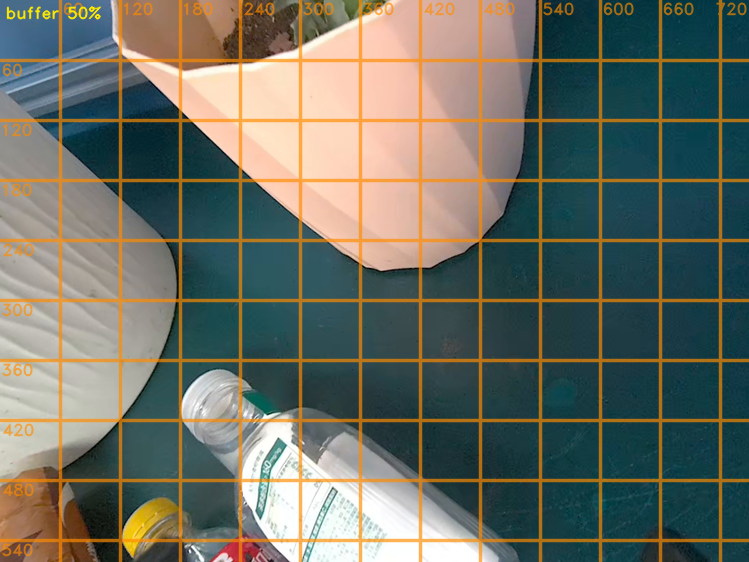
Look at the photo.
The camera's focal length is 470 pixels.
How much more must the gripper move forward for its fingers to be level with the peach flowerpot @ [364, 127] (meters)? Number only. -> 0.13
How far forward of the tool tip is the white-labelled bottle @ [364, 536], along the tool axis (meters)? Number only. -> 0.07
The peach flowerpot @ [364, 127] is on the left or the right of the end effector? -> left
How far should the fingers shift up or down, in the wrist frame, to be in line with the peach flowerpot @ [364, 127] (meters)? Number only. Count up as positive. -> 0.06
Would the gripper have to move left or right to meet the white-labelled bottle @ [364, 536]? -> left
